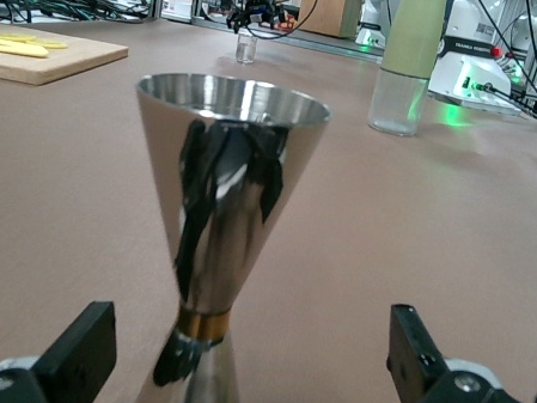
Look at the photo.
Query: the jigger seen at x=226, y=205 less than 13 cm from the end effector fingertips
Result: yes
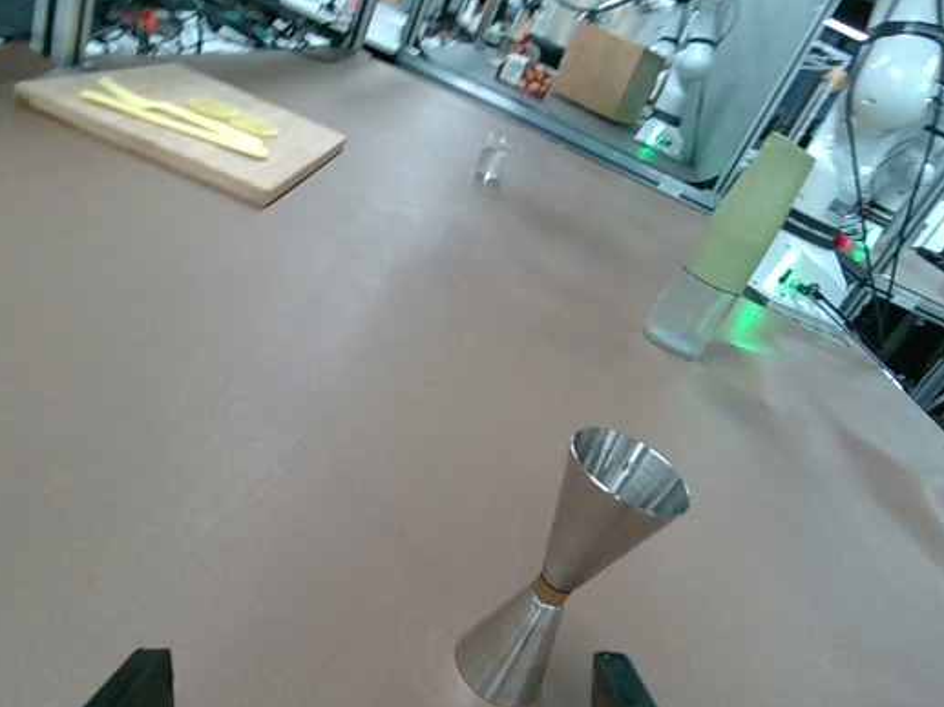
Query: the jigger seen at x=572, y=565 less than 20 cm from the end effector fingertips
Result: yes
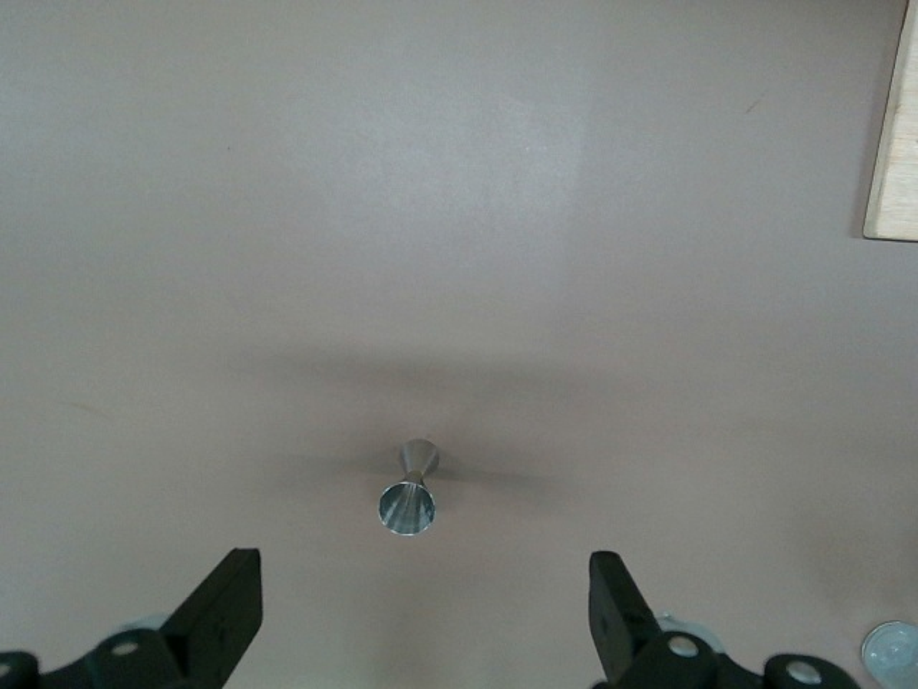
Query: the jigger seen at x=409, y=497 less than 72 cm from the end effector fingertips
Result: yes
